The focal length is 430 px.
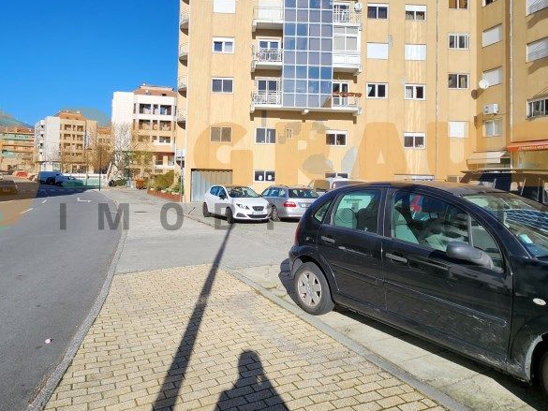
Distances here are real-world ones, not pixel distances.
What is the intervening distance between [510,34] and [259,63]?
16525 mm

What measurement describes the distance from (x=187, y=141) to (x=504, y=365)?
94.4 feet

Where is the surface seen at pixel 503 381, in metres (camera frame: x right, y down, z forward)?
(1.85, 1.40, 3.89)

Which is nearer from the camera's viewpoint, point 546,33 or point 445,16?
point 546,33

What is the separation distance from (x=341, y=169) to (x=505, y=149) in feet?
34.6

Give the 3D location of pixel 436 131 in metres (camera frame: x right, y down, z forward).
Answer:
(11.80, -5.64, 32.37)

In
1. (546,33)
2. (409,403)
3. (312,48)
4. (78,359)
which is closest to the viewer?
(409,403)

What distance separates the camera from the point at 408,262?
4.14 m

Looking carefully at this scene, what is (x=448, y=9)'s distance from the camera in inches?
1241

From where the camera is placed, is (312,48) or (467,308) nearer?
(467,308)

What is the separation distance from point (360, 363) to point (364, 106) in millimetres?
29844

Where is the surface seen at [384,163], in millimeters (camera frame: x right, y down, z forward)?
(7969, -3307, 32274)

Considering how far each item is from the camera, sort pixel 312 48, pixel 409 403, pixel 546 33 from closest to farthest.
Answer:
1. pixel 409 403
2. pixel 546 33
3. pixel 312 48

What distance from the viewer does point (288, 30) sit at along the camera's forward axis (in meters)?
30.4

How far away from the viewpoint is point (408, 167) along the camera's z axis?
106 feet

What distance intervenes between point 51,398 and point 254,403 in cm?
155

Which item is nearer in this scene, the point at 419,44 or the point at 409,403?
the point at 409,403

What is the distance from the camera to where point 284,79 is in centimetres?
3058

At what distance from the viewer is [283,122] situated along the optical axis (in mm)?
31338

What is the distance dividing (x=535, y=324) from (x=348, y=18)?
31879 millimetres

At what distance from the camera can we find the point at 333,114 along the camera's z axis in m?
31.7

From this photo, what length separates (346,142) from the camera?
31.9m

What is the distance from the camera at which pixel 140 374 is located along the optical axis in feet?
12.5
